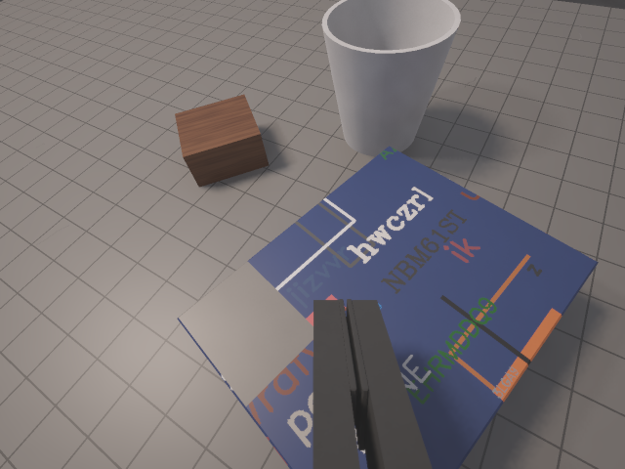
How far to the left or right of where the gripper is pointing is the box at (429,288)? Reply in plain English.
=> The lateral shift required before the jaws line up with the box at (429,288) is 39 mm right.
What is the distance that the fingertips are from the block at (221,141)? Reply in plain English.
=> Straight-line range from the fingertips to the block at (221,141): 159 mm.
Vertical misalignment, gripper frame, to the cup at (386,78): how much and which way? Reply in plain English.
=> In the gripper's frame, the cup at (386,78) sits relative to its pointing line, up or down, at 84 mm up.
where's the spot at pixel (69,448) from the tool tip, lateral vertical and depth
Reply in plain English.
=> My fingers reach the spot at pixel (69,448) once I move 123 mm left, 78 mm down and 13 mm forward.
